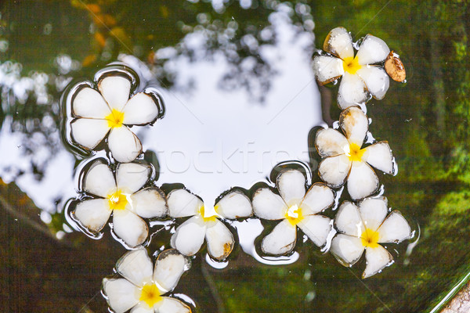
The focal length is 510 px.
the white petal at pixel (x=169, y=268) width, estimated:
2.5 centimeters
depth at the white petal at pixel (x=169, y=268):
42.6 centimeters
